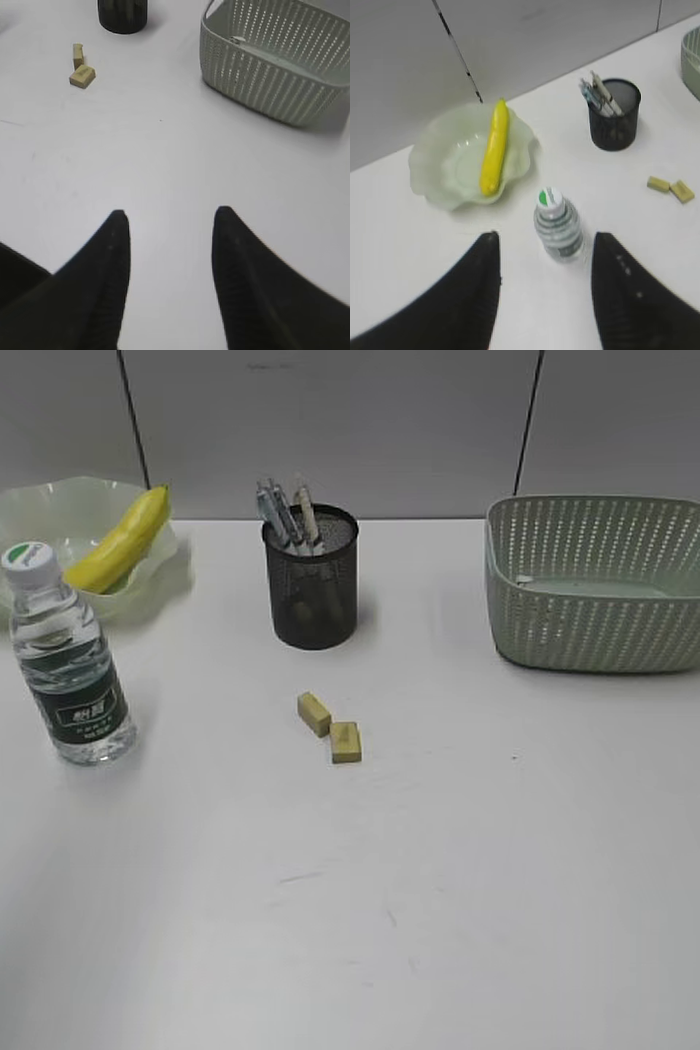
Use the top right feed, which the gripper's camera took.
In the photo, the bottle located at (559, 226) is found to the right of the gripper.
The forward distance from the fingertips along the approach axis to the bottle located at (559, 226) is 10.6 inches.
